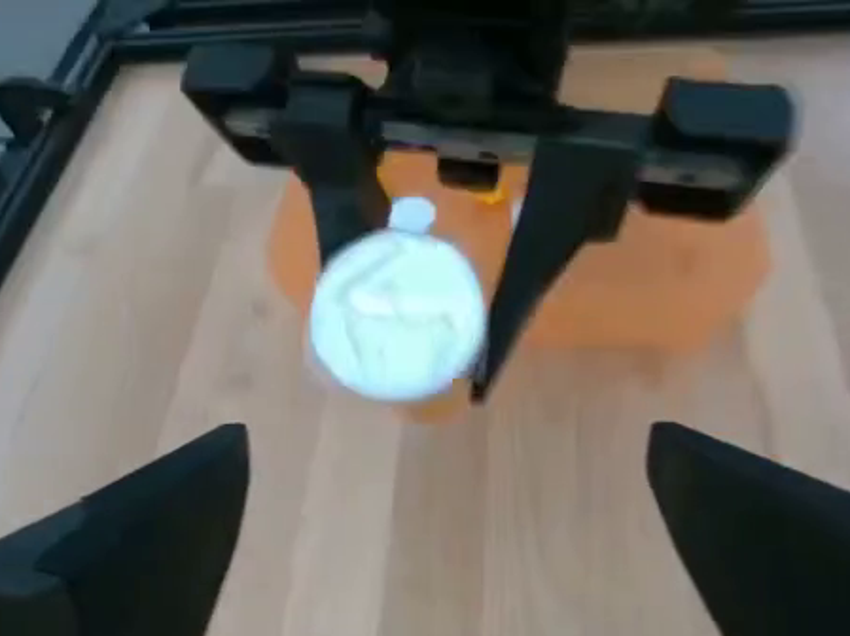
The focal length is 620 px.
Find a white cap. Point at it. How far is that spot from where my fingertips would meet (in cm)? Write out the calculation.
Where the fingertips would meet: at (454, 454), depth ~ 11.0 cm
White cap: at (398, 301), depth ~ 15.3 cm
Forward = object depth - fingertip depth = 15.3 - 11.0 = 4.3 cm
Right of the fingertips ~ -1.0 cm
Down from the fingertips ~ -3.0 cm
Distance = sqrt(forward**2 + right**2 + down**2) = sqrt(4.3**2 + (-1.0)**2 + (-3.0)**2) = 5.3 cm
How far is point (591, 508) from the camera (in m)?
0.303
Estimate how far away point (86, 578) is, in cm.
6.1
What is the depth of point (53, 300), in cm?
41.7
